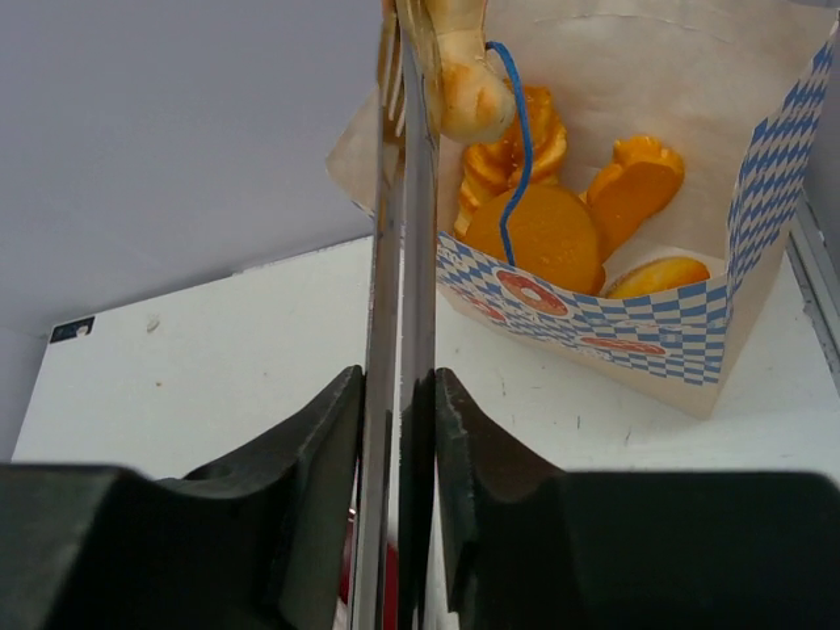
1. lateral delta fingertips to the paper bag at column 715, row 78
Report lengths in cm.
right 20.4 cm
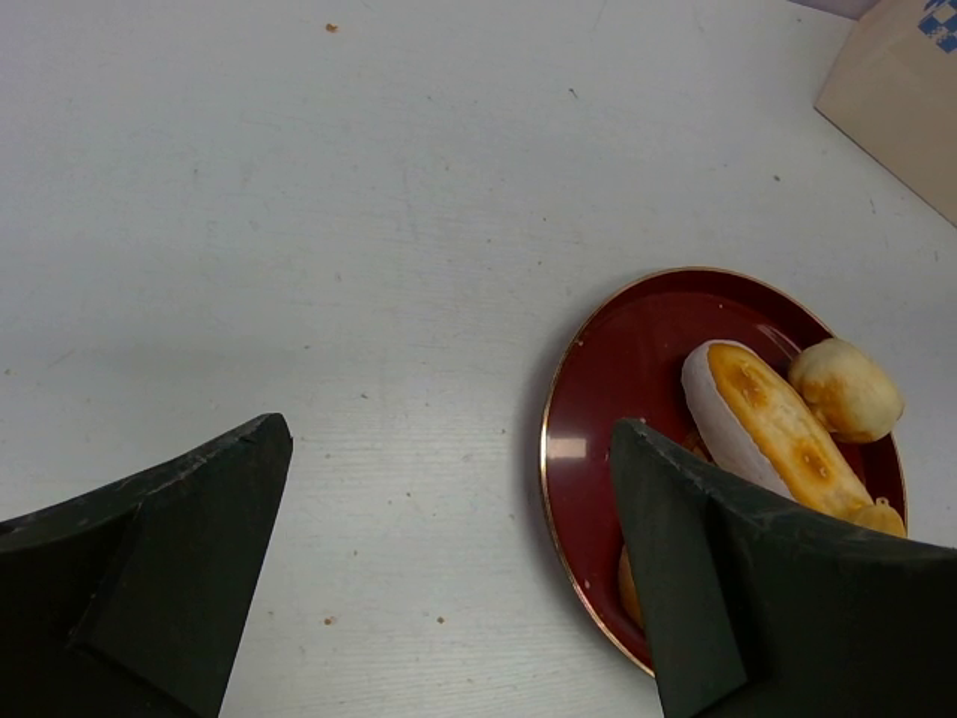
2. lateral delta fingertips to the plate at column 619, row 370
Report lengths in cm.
right 11.4 cm
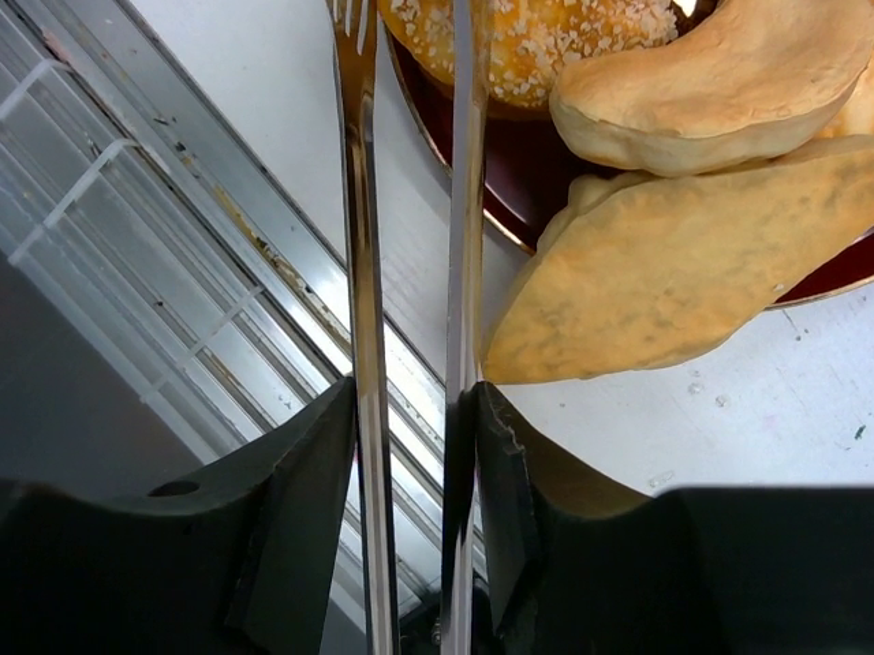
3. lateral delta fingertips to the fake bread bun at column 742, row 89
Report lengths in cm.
right 9.4 cm
